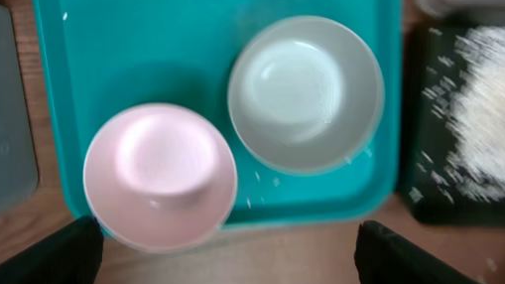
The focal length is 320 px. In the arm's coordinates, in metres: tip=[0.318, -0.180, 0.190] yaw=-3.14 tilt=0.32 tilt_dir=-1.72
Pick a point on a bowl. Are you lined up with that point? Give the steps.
Bowl: at (305, 97)
Where the gripper would land: (219, 135)
Error right in the image ≈ 0.076 m
Error up in the image ≈ 0.026 m
Image right, in the arm's axes = (cos(yaw), sin(yaw)) = (cos(-3.14), sin(-3.14)) = (-1.000, -0.002)
Image up, in the arm's axes = (-sin(yaw), cos(yaw)) = (0.002, -1.000)
Move = error right · image right + error up · image up = 0.076 · (-1.000, -0.002) + 0.026 · (0.002, -1.000) = (-0.076, -0.026) m
Goal = tip + move = (0.318, -0.180) + (-0.076, -0.026) = (0.242, -0.206) m
Length of the move = √((-0.076)² + (-0.026)²) = 0.080 m
Lined up (within 0.02 m)? 0.080 ≥ 0.02, so no
